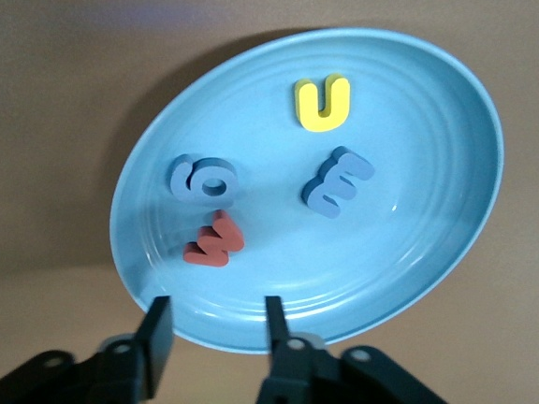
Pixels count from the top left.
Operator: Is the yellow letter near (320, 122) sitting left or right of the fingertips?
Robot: right
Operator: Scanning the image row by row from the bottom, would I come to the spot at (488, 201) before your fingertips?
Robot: no
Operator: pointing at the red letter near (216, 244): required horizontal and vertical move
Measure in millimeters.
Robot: 2 left, 22 up
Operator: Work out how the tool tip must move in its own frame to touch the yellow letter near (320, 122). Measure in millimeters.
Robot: 46 right, 85 up, 9 forward
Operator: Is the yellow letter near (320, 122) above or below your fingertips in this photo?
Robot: above
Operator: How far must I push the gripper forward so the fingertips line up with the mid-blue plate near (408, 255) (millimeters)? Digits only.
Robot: 56
